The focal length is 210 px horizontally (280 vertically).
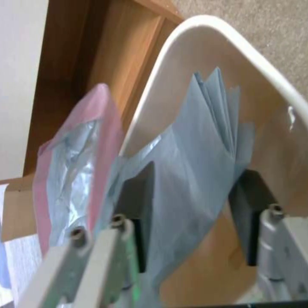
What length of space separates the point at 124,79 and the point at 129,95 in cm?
3.7

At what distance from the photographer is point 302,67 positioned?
0.312m

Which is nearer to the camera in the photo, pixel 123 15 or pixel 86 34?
pixel 123 15

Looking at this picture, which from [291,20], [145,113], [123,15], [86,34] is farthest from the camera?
[86,34]

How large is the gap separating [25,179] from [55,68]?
0.343 meters

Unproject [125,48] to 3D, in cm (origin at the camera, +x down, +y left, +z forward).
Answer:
(-20.5, 7.0, 54.7)

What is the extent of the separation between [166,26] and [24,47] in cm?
29.1

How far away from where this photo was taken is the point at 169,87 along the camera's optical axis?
223 millimetres

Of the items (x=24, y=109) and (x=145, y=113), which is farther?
(x=24, y=109)

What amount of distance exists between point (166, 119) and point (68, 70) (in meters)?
0.640

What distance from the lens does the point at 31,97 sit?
1.384ft

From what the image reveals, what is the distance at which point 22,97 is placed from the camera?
0.413m

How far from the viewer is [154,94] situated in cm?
22.1

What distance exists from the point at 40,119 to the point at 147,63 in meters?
0.356

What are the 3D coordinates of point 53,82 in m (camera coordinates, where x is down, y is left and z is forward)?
(-0.189, 0.349, 0.764)

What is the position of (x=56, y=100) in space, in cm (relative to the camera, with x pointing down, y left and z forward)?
(-13.5, 32.1, 72.9)

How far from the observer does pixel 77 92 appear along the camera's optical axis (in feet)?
2.472

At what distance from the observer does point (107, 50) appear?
0.606 meters

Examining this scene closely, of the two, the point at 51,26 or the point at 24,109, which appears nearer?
the point at 24,109

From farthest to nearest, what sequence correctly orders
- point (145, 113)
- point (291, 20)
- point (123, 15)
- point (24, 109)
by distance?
point (123, 15)
point (24, 109)
point (291, 20)
point (145, 113)

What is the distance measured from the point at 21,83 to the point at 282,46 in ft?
1.511

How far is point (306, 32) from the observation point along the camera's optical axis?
1.001 feet

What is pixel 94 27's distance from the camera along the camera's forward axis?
652 millimetres
